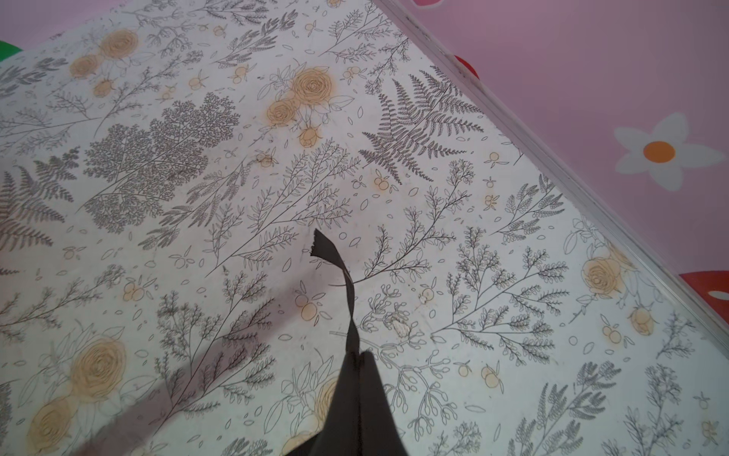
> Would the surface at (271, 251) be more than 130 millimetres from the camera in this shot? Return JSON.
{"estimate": true}
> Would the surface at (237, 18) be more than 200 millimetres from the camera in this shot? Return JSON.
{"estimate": true}
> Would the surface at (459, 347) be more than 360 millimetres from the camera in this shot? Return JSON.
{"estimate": false}
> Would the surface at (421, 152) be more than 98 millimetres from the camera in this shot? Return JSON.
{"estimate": true}
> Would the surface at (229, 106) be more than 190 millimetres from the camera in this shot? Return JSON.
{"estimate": true}
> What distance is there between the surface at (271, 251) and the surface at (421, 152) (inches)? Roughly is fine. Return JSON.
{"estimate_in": 6}
